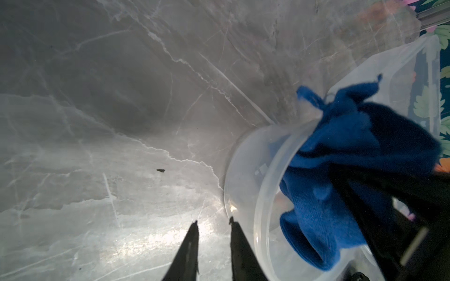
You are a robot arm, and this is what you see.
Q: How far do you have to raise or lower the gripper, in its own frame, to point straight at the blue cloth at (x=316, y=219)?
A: Down: 0.8 in
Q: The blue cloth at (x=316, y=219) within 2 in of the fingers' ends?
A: No
